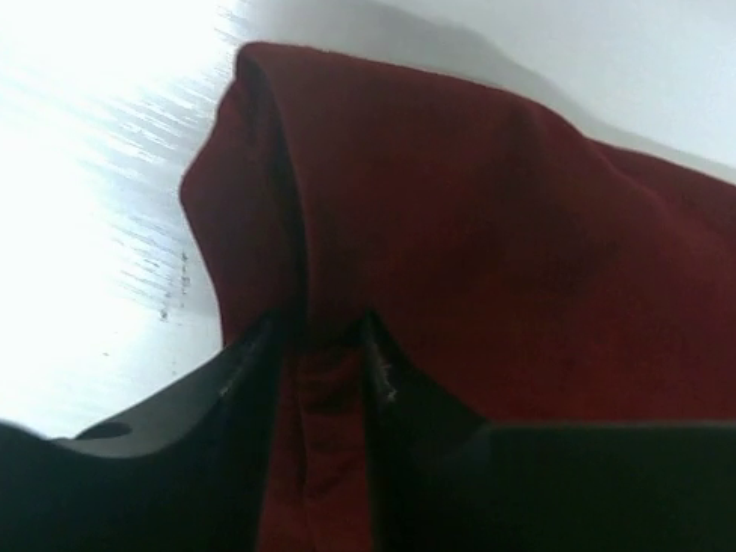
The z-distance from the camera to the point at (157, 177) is 0.13 m.
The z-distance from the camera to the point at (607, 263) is 0.15 m.
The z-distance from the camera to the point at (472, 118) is 0.13 m.
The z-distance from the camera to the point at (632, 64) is 0.14 m.
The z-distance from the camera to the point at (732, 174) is 0.15 m.
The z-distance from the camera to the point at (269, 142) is 0.13 m.
